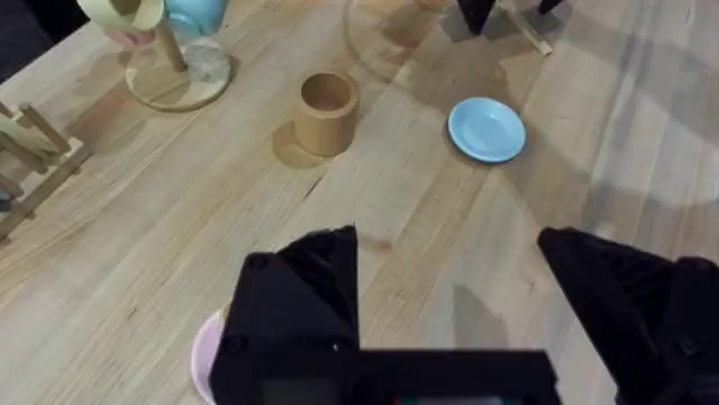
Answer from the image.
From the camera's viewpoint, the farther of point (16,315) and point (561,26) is point (561,26).
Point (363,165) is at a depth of thirty-nine centimetres.
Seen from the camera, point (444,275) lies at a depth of thirty-five centimetres.
